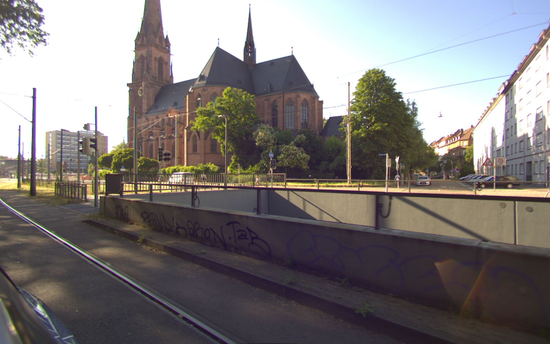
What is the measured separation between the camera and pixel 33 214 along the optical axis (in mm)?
14209

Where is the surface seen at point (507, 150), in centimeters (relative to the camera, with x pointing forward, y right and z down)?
(4848, 4012, -344)

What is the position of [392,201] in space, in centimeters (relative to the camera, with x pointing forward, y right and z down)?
(2798, 1190, 289)

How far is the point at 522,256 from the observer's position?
26.6 feet

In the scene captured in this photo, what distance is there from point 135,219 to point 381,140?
35.6 m

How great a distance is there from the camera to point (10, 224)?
37.0 ft

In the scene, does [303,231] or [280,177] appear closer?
[303,231]

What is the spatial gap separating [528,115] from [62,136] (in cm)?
5108

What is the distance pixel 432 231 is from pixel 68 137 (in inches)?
901

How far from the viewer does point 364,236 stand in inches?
449

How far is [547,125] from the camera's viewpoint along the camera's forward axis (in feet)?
100.0

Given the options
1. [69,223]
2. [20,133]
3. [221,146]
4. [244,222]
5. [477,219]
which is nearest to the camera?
[477,219]

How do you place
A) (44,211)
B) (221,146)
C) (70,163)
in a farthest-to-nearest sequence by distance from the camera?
1. (70,163)
2. (221,146)
3. (44,211)

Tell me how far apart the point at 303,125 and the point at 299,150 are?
2426 cm

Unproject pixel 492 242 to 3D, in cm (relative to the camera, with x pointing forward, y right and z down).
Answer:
(873, 676, 211)

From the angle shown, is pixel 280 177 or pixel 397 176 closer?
pixel 397 176

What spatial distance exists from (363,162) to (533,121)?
20586mm

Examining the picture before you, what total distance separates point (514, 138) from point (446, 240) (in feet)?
155

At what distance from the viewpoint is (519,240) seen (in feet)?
27.0

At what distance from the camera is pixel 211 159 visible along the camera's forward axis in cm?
6208

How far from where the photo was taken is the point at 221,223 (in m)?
12.8

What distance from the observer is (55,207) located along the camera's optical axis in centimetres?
1647

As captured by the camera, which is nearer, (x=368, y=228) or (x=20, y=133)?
(x=368, y=228)
